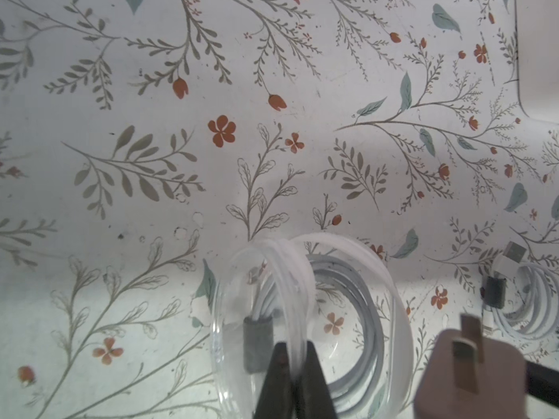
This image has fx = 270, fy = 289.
> Estimate the distance that separates the surface at (294, 399) and the surface at (307, 188). In m, please. Roughly is fine.
Roughly 0.11 m
> How far from the camera would you say the surface at (307, 188) is? In m, please. Roughly is fine.
Roughly 0.17 m
> camera to the surface at (122, 192) distance pls
In m, please. Roughly is fine.
Roughly 0.14 m
> Does the camera see the surface at (294, 399) from a shorter distance than the surface at (23, 179)?
Yes
> Depth estimate for the surface at (111, 64), please. In m, please. Roughly is fine.
Roughly 0.14 m
> What's the depth of the surface at (174, 157) in this frame? In m, please. Roughly is fine.
Roughly 0.15 m
> What's the z-distance of the surface at (37, 68) from the camera? In m, please. Roughly is fine.
Roughly 0.14 m
